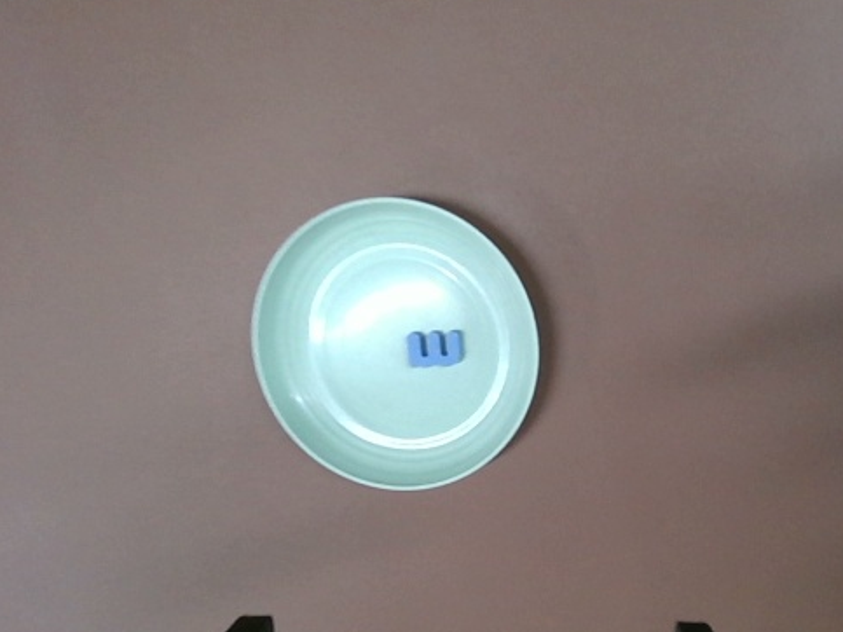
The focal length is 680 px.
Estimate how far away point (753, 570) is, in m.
0.486
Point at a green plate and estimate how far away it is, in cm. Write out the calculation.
Position in the image: (398, 344)
Opposite edges: (396, 198), (396, 487)
Apparent size = 487 - 198 = 289 px
True size ≈ 20.0 cm
Depth = focal length · true size / apparent size = 680 · 20.0 / 289 = 47.1 cm
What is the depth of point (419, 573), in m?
0.524
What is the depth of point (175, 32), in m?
0.451
